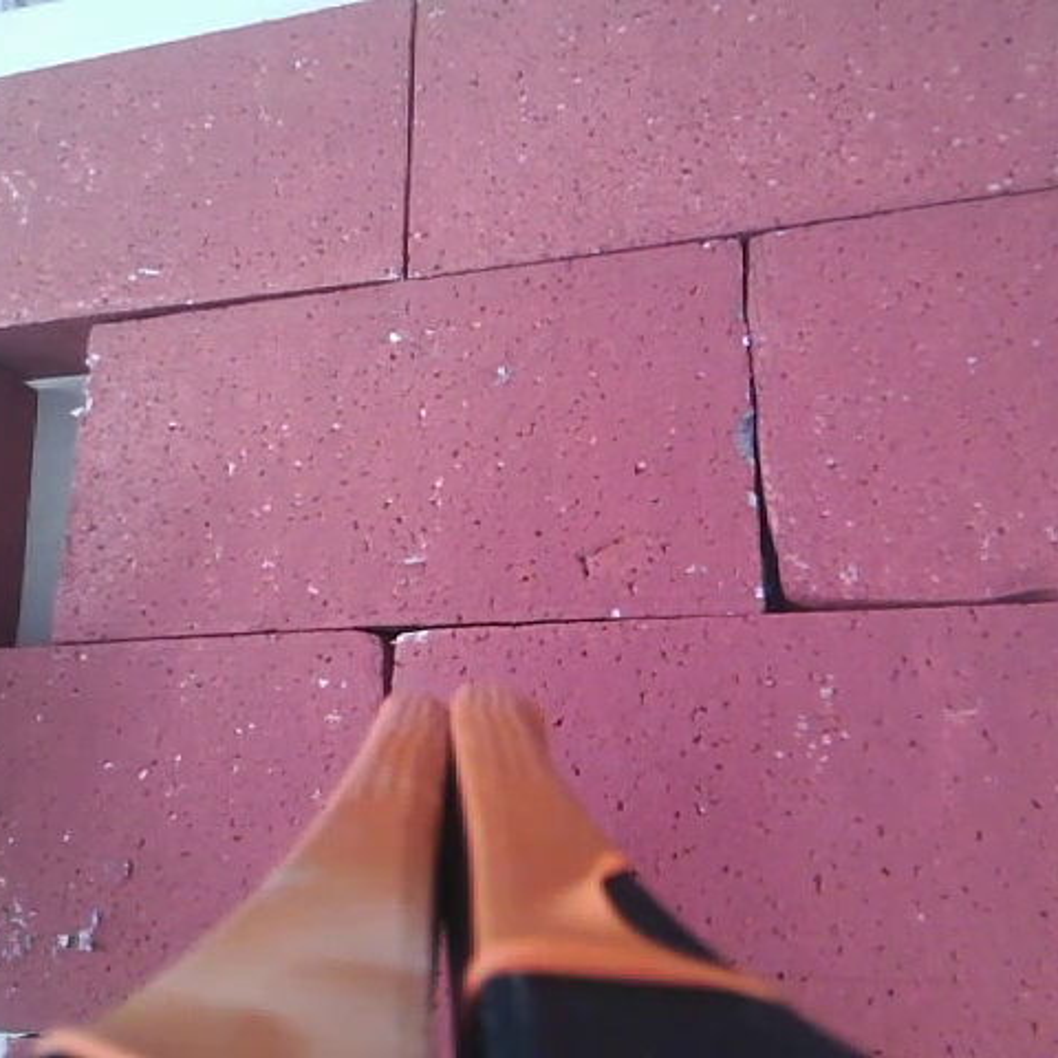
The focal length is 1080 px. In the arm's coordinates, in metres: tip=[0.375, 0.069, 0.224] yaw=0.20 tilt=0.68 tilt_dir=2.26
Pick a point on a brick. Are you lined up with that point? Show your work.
Brick: pixel (895, 805)
Where the gripper would land if it went straight down: (696, 758)
Gap right in the picture ≈ 0.050 m
Gap up in the picture ≈ -0.010 m
Picture right, in the arm's axes = (cos(yaw), sin(yaw)) = (cos(0.20), sin(0.20)) = (0.980, 0.199)
Picture up, in the arm's axes = (-sin(yaw), cos(yaw)) = (-0.199, 0.980)
Move = gap right * picture right + gap up * picture up = 0.050 * (0.980, 0.199) + (-0.010) * (-0.199, 0.980) = (0.051, 0.000) m
Goal = tip + move = (0.375, 0.069) + (0.051, 0.000) = (0.426, 0.069) m
Distance to move = sqrt(0.051^2 + 0.000^2) = 0.051 m
Lined up (within 0.02 m)? 0.051 >= 0.02, so no
